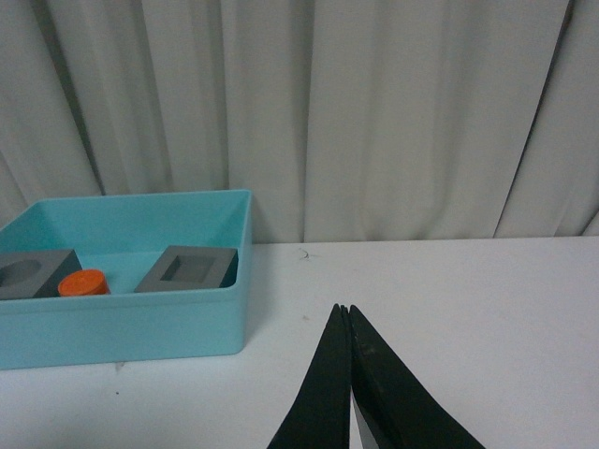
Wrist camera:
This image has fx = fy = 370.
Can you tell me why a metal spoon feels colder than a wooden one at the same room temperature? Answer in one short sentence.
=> Metal conducts heat away from the hand faster than wood does.
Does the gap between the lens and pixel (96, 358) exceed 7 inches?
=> yes
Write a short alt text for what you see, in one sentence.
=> An open teal container holding a few small objects sits at the left of a table in front of a pale curtain.
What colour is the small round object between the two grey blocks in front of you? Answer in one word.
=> Orange
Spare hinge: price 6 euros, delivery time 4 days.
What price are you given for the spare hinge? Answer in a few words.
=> 6 euros
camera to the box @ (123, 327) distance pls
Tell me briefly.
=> About 15.1 inches.
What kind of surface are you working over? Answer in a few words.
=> A plain white tabletop
